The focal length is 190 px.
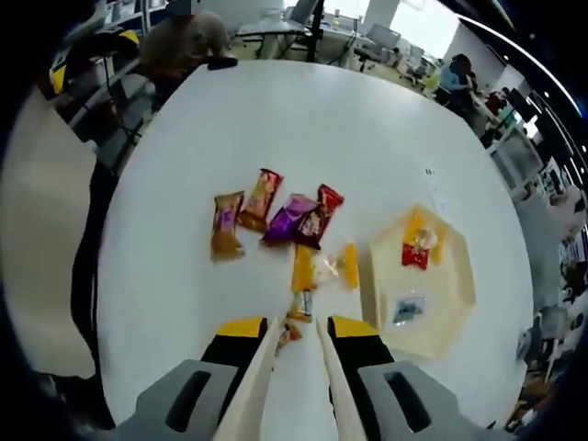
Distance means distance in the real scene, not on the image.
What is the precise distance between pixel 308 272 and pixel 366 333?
4.88 inches

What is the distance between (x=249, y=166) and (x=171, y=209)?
0.127 metres

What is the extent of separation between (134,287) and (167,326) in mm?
70

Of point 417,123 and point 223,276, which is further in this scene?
point 417,123

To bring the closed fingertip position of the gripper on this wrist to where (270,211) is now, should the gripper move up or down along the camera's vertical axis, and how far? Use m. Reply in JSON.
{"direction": "up", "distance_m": 0.074}

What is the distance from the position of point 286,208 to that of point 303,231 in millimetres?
35

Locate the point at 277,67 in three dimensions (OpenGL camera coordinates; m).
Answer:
(-0.061, 0.483, -0.442)

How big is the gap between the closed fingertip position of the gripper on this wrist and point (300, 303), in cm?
7.2

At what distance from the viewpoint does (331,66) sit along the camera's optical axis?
0.500m

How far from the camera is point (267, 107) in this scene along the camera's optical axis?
1.093 feet

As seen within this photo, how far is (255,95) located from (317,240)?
354mm

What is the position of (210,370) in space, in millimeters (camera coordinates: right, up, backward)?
(-31, -51, -50)

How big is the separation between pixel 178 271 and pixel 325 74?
2.017 feet

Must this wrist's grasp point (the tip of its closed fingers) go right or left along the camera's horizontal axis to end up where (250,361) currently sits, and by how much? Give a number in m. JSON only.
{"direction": "left", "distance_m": 0.029}

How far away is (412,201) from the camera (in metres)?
0.283

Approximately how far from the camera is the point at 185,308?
0.590ft

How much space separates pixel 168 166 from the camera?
25.1 centimetres

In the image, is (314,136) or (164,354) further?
(314,136)

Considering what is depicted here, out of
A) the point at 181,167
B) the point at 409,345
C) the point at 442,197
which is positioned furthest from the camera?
the point at 442,197

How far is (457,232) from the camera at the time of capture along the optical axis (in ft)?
0.759

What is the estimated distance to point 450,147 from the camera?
402 millimetres

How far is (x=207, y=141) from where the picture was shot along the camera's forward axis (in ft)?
0.915

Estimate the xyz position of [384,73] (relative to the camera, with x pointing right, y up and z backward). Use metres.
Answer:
(1.675, 2.951, -2.581)

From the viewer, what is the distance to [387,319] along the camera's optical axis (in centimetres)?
18.4

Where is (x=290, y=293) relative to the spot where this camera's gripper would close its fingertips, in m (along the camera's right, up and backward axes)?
(-0.018, -0.018, -0.077)

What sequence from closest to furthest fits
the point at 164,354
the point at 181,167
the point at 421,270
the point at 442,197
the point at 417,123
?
the point at 164,354
the point at 421,270
the point at 181,167
the point at 442,197
the point at 417,123
